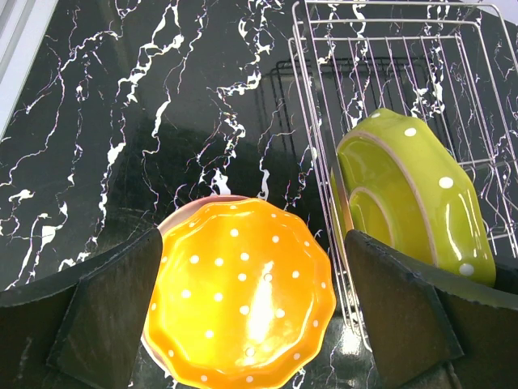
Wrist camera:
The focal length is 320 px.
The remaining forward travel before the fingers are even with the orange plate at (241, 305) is 0.045 m.
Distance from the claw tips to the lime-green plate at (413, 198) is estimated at 0.103 m.
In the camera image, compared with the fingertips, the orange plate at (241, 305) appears lower.
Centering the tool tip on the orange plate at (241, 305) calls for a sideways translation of 0.018 m left.
